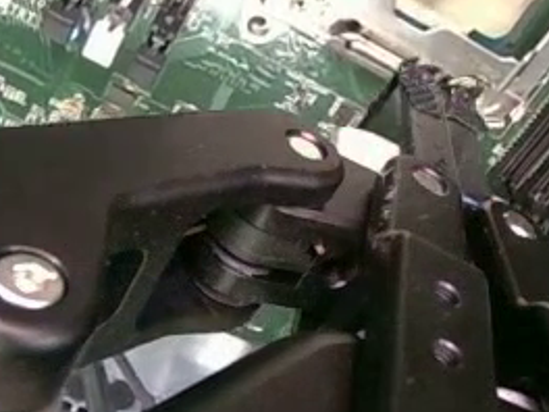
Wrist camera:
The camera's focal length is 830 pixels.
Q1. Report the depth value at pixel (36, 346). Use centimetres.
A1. 6.8 cm

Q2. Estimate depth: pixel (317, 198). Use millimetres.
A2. 112 mm

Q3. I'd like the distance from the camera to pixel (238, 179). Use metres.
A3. 0.101 m

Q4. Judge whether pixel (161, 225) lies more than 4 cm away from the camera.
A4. yes

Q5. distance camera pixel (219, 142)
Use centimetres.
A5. 10.5 cm

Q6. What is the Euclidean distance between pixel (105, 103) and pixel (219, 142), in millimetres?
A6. 116 mm

